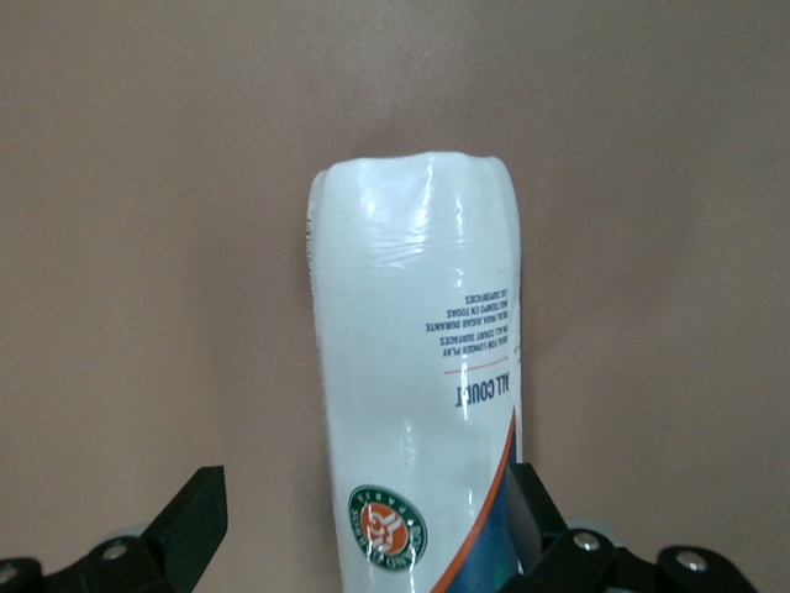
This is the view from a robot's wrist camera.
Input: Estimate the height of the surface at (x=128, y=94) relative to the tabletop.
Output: 0.0 cm
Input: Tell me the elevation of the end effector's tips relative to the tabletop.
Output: 6.5 cm
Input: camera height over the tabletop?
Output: 21.2 cm
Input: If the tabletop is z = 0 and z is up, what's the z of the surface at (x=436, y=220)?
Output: 5.8 cm
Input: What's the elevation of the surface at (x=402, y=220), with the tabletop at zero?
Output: 6.0 cm
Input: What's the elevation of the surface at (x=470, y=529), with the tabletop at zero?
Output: 6.9 cm
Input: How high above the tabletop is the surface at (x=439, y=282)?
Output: 6.1 cm
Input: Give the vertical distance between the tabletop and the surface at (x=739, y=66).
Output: 0.0 cm
